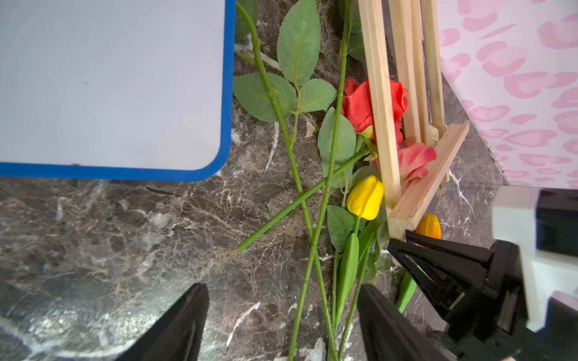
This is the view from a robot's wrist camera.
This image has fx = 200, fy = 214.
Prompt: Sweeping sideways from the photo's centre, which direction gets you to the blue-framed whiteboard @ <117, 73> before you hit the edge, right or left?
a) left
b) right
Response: a

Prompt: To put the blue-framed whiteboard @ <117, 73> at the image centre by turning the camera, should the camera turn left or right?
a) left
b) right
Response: a

